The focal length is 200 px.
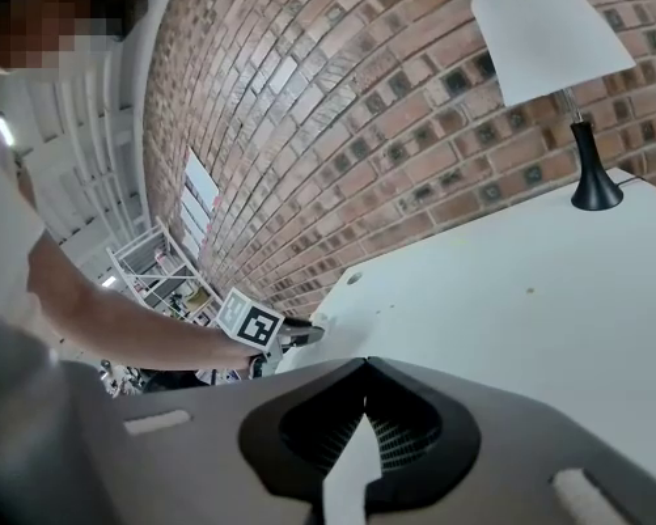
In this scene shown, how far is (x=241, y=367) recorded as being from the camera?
32.1 centimetres

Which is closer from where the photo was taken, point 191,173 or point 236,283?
point 191,173

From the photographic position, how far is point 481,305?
0.675 feet

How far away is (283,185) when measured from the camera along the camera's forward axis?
2.166ft

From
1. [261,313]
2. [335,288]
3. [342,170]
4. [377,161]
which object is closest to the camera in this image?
[261,313]

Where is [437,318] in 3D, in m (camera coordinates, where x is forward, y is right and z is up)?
(0.246, 0.153, -0.081)

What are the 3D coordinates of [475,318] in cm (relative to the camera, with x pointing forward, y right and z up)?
(19.8, 18.1, -7.2)

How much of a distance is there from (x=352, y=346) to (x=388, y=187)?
1.251 feet

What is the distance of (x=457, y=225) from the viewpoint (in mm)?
415

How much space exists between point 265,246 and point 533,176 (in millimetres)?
1001

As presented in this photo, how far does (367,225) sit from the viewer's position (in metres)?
0.57

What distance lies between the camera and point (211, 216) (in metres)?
1.10

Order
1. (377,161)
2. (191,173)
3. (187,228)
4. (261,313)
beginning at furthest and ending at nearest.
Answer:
(187,228) → (191,173) → (377,161) → (261,313)

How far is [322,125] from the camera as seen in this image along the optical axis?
1.514ft

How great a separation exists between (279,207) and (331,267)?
0.30 metres

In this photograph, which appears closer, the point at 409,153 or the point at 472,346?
the point at 472,346

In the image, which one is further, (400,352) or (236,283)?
(236,283)

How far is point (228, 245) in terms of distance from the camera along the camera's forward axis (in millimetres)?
1179

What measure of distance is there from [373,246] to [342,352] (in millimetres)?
360

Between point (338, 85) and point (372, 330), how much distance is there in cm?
54.6

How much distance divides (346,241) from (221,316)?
44.2cm

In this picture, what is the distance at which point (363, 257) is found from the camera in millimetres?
649

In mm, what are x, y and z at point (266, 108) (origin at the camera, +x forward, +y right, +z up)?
(516, -205, 465)
